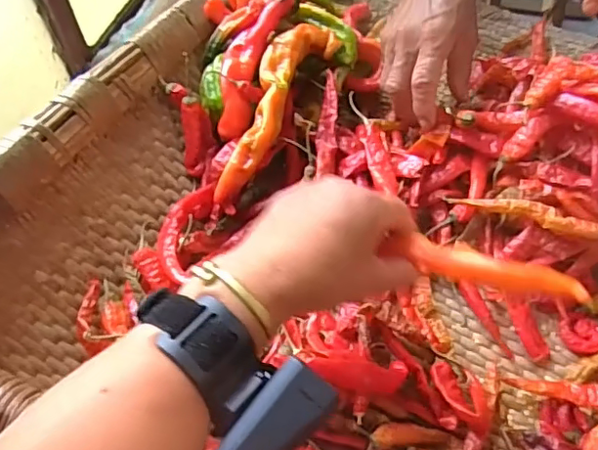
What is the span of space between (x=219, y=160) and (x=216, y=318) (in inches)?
8.71

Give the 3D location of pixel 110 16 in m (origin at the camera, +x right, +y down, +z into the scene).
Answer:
(-0.389, -0.431, 1.173)

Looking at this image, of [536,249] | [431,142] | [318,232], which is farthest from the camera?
[431,142]

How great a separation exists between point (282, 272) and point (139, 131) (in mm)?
247

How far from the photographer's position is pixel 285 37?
1.608 ft

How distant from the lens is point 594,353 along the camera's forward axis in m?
0.413

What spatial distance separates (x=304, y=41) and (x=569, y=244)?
0.896 feet

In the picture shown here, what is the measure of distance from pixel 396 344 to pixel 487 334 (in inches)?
2.97

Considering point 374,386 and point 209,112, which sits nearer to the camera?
point 374,386

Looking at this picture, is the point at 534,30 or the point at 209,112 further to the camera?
the point at 534,30

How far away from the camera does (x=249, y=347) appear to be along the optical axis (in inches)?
11.12

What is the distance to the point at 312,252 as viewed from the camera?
0.302m

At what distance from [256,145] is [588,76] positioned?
0.846 feet

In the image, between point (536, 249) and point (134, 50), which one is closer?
point (536, 249)

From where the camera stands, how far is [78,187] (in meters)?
0.432

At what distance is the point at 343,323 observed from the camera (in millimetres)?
423

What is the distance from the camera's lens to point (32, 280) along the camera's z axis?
40.3cm

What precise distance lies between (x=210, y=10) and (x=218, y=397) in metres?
0.379

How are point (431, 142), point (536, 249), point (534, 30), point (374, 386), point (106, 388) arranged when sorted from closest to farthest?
point (106, 388)
point (374, 386)
point (536, 249)
point (431, 142)
point (534, 30)

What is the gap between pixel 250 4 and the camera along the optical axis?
510mm

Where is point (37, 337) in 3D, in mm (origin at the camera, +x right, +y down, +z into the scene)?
(-184, 79, 399)

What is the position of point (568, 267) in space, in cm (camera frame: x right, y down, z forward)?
(20.1, 3.2, 42.4)

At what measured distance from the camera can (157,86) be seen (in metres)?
0.490
